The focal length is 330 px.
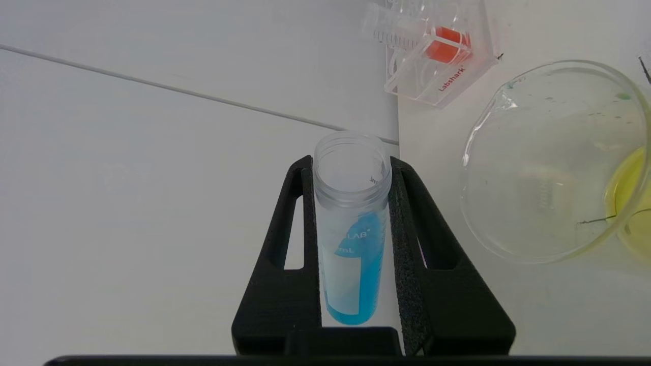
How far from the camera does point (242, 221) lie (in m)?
0.362

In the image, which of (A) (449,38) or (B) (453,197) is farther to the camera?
(B) (453,197)

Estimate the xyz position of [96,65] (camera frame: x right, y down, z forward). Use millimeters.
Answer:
(-257, -130, 369)

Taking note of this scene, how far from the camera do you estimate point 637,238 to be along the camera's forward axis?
0.179 meters

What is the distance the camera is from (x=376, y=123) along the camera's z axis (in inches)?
18.60

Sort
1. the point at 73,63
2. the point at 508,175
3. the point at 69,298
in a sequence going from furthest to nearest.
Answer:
the point at 73,63
the point at 69,298
the point at 508,175

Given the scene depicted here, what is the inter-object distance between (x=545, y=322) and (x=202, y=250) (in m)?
0.306

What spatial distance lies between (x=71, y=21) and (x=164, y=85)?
12.5 centimetres

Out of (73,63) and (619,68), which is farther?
(73,63)

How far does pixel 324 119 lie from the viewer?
0.443 meters

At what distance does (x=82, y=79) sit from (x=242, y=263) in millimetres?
270

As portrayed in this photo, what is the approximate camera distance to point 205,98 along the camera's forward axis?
0.399 metres

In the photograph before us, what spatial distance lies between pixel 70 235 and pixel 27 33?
23.3 cm

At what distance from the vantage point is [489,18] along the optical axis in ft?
1.067

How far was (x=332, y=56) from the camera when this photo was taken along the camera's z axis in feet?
1.582

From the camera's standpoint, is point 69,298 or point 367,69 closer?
point 69,298

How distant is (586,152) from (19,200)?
0.466m

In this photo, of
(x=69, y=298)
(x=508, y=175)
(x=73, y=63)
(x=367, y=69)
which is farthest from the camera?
(x=367, y=69)

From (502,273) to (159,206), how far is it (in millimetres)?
333

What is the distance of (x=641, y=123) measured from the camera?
0.641 feet

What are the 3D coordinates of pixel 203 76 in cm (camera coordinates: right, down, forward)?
(-14.7, -13.0, 40.7)

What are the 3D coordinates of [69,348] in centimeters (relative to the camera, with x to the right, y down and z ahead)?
(-21.8, 14.5, 28.1)

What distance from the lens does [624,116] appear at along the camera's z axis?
0.202 metres
